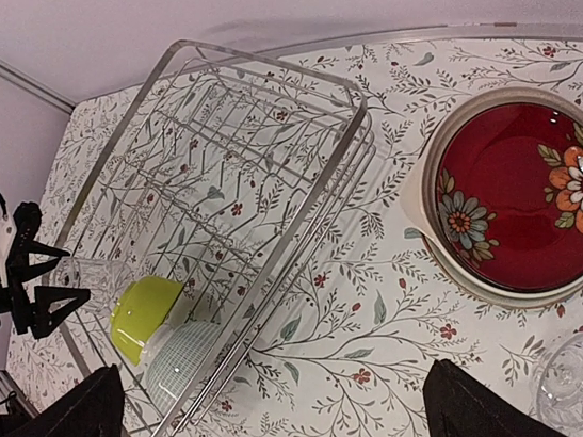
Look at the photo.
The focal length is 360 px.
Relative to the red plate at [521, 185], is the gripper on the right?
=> No.
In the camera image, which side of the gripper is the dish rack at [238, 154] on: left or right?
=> Left.
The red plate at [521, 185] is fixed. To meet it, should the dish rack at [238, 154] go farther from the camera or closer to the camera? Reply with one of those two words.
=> Closer.
